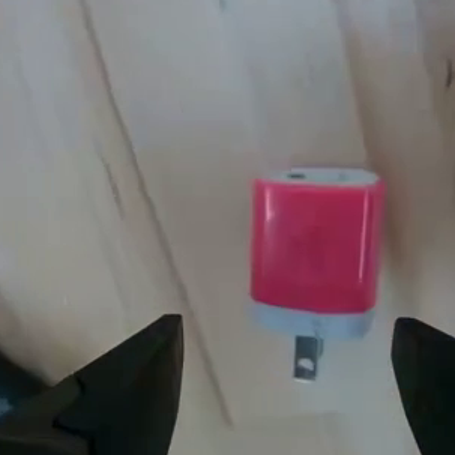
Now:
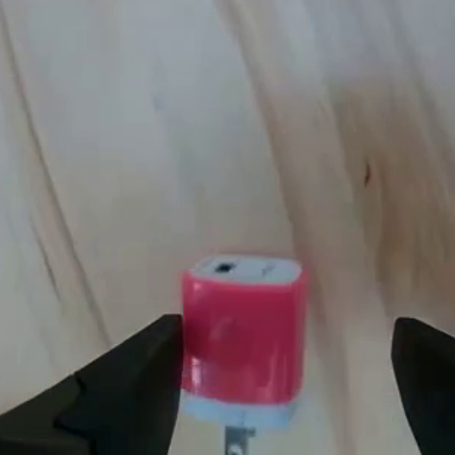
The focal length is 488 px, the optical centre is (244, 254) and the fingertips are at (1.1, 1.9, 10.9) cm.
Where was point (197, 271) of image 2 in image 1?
[269, 177]
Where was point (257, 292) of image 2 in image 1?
[333, 192]
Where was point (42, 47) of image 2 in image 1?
out of view
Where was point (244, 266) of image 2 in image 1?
[317, 175]
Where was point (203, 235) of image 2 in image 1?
[270, 147]
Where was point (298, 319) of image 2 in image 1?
[374, 224]
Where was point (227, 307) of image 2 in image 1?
[300, 211]
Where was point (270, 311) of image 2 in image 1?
[345, 215]
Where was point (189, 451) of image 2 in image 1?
[257, 363]
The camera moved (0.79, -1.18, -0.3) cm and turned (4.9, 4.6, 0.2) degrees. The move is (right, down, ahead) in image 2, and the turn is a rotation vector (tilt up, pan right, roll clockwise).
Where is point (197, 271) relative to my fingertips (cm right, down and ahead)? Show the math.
Same point in image 1: (269, 177)
Lens distortion: small
Without the rotation = (269, 177) rotated by (-4.9, -4.6, -0.2) degrees = (230, 219)
Shift in y = 219 - 271 = -52 px
Pixels from centre = 219 - 254 = -35 px
Depth = (focal length * move down - pixels from centre * move ahead) / shift = (488 * (-1.18) - (-35) * (-0.3)) / (-52) = (-575.84 - 10.5) / (-52) = -586.34 / (-52) = 11.3 cm
Right of the camera = (x - centre x) * depth / focal length = (197 - 244) * 11.3 / 488 = -1.1 cm
Down from the camera = (y - centre y) * depth / focal length = (271 - 254) * 11.3 / 488 = 0.4 cm
Offset = (right, down, depth) - fingertips = (-1.1, 0.4, 11.3) - (1.1, 1.9, 10.9) = (-2.2, -1.5, 0.4) cm
Would the fingertips close on that exact spot? maybe
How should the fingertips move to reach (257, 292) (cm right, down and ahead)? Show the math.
Same point in image 1: (333, 192)
Lens distortion: small
Without the rotation = (333, 192) rotated by (-4.9, -4.6, -0.2) degrees = (292, 234)
Shift in y = 234 - 292 = -58 px
Pixels from centre = 234 - 254 = -20 px
Depth = (focal length * move down - pixels from centre * move ahead) / shift = (488 * (-1.18) - (-20) * (-0.3)) / (-58) = (-575.84 - 6) / (-58) = -581.84 / (-58) = 10.0 cm
Right of the camera = (x - centre x) * depth / focal length = (257 - 244) * 10.0 / 488 = 0.3 cm
Down from the camera = (y - centre y) * depth / focal length = (292 - 254) * 10.0 / 488 = 0.8 cm
Offset = (right, down, depth) - fingertips = (0.3, 0.8, 10.0) - (1.1, 1.9, 10.9) = (-0.8, -1.1, -0.9) cm
Would the fingertips close on that exact spot? maybe
